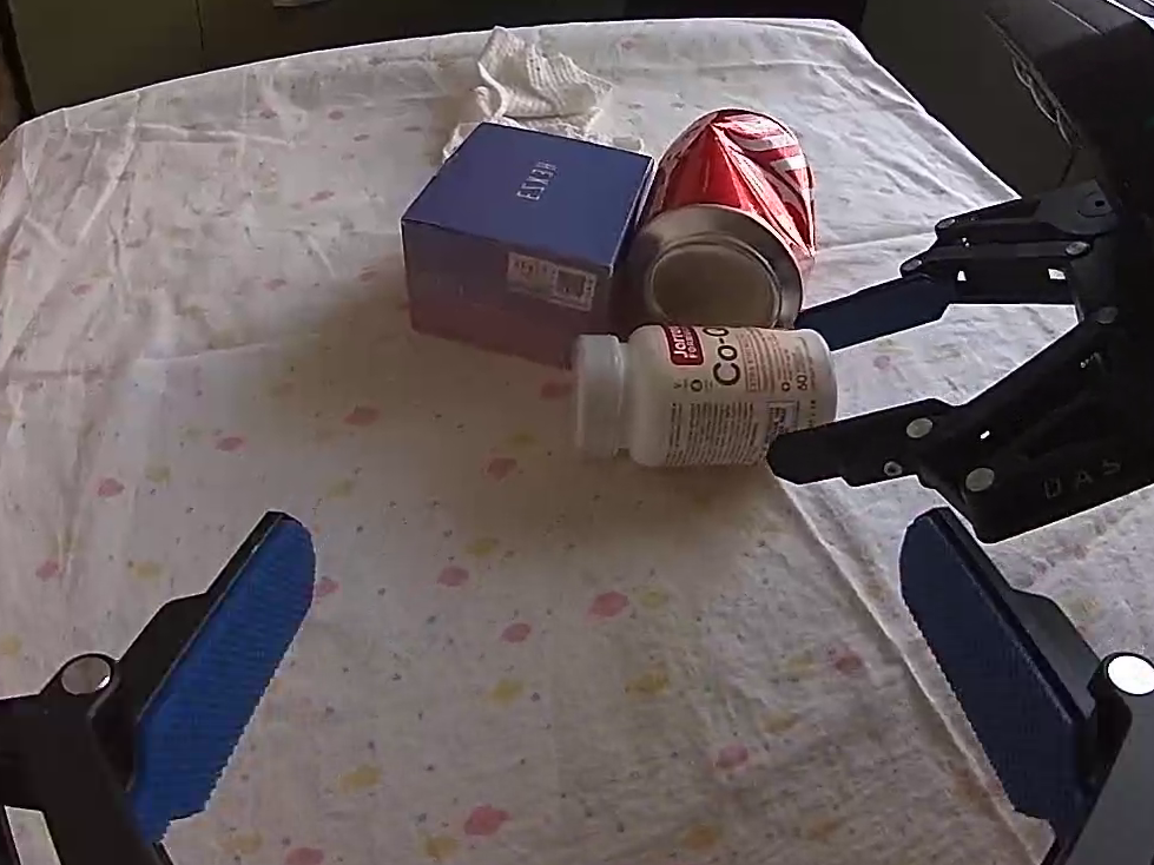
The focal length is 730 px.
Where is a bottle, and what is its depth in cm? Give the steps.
Location: (673, 394)
Edge pixels: (575, 395), (836, 395)
Apparent size = 836 - 575 = 261 px
Physical size ≈ 8.3 cm
Distance from the camera = focal length · physical size / apparent size = 730 · 8.3 / 261 = 23.2 cm
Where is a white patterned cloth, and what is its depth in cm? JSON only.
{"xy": [607, 772], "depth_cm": 16.9}
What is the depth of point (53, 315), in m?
0.26
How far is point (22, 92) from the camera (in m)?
1.07
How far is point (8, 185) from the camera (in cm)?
30.2
